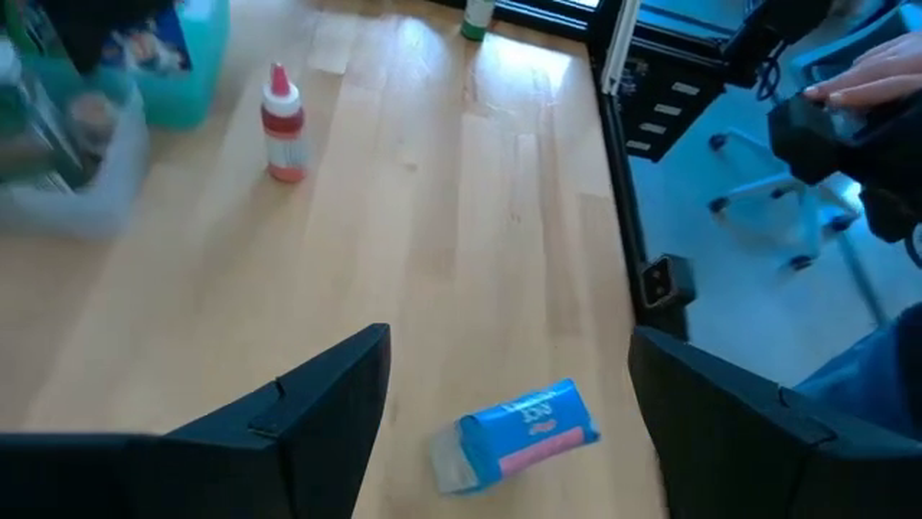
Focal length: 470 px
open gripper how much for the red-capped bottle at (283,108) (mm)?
32 mm
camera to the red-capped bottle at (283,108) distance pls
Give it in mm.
372 mm
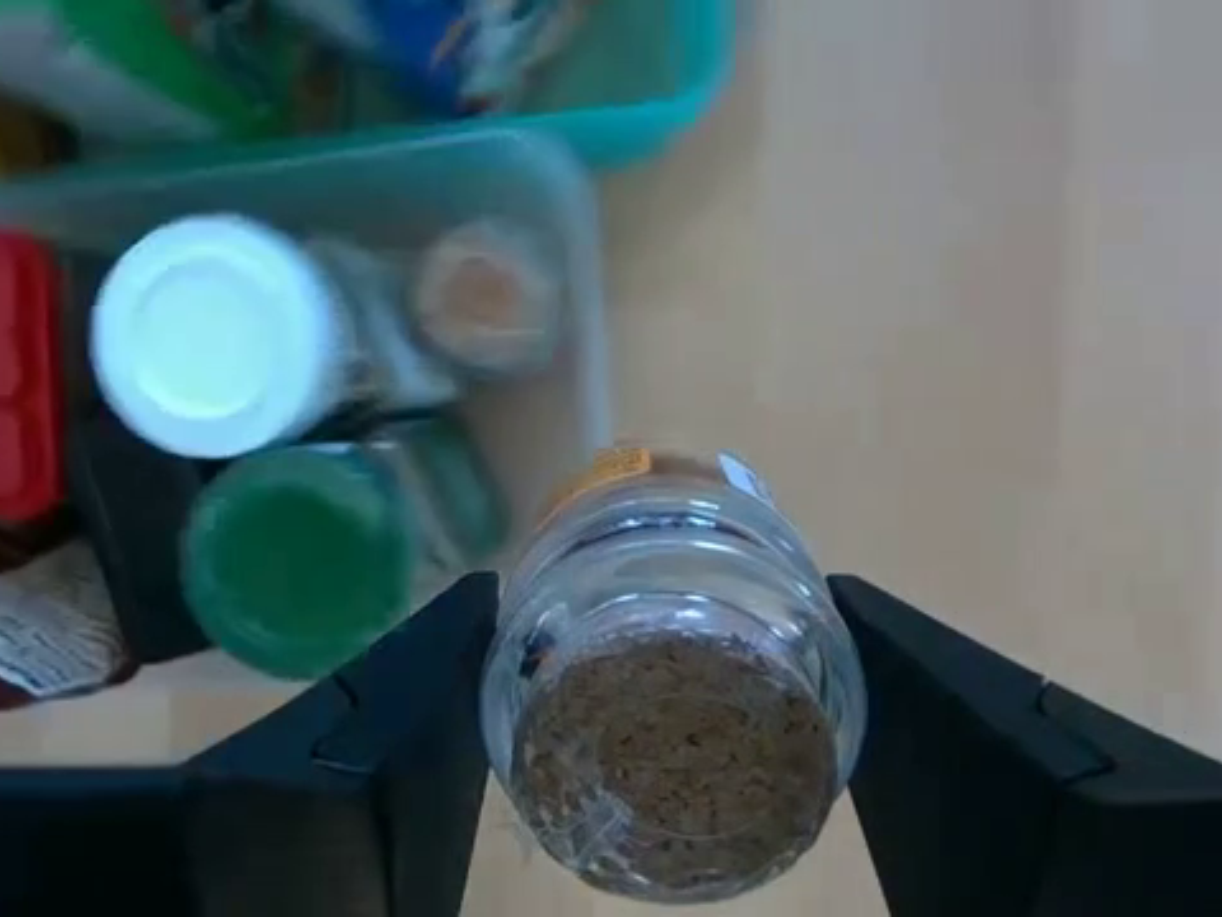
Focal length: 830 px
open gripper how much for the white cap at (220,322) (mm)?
46 mm
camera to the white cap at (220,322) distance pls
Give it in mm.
150 mm
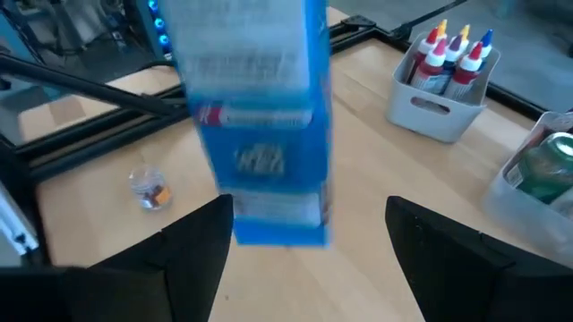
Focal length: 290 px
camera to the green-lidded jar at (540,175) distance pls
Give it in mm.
330 mm
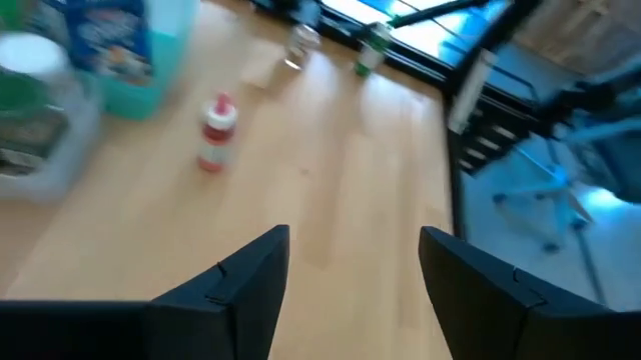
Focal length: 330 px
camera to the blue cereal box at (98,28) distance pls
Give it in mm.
318 mm
